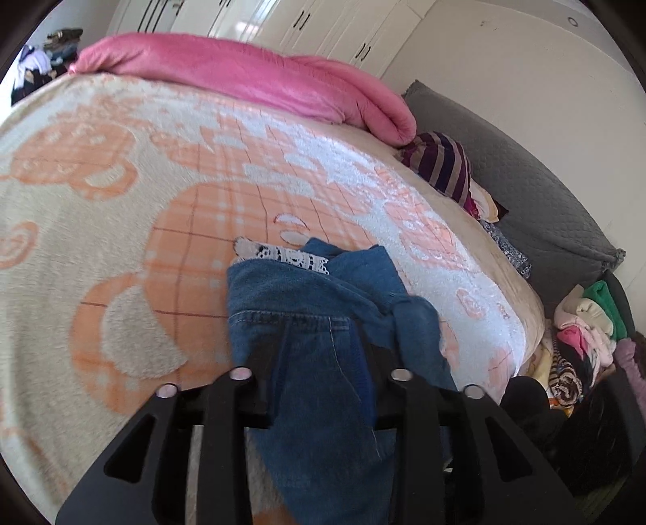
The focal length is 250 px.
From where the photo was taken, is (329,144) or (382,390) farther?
(329,144)

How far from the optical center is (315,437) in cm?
9.9

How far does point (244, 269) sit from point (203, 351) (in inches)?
2.26

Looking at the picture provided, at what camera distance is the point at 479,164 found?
4.148 ft

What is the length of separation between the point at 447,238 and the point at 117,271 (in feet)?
1.899

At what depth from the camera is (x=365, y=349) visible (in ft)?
0.301

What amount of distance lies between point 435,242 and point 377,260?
0.890ft

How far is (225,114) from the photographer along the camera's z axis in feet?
1.396

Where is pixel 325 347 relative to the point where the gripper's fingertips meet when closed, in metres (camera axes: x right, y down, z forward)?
(0.003, 0.010, 0.001)

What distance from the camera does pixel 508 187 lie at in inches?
43.81

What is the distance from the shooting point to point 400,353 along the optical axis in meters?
0.146

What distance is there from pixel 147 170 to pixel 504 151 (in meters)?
1.779

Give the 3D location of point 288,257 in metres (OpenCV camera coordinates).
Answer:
(-0.022, -0.007, 0.174)

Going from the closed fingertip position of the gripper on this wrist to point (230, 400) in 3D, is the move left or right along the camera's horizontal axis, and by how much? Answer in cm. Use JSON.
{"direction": "left", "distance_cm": 2.6}

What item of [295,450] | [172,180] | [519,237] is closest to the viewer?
[295,450]

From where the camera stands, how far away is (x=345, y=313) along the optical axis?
155 millimetres

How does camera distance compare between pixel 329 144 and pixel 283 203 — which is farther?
pixel 329 144

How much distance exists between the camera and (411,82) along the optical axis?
1918 mm

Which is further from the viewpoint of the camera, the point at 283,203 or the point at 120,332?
the point at 283,203

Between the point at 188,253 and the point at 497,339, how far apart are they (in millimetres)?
453

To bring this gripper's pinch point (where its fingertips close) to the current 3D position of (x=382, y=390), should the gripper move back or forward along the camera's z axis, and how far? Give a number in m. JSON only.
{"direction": "back", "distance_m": 0.058}

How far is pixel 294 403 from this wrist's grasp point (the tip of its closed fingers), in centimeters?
4.1

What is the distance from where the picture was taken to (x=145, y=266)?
147 millimetres

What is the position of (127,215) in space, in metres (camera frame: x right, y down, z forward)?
(-0.166, -0.043, 0.162)

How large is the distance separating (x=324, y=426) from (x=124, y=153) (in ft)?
1.085

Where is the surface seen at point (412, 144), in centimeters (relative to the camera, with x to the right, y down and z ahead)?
(49.9, -66.3, 116.6)

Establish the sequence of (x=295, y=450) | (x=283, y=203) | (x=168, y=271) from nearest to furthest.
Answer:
1. (x=295, y=450)
2. (x=168, y=271)
3. (x=283, y=203)
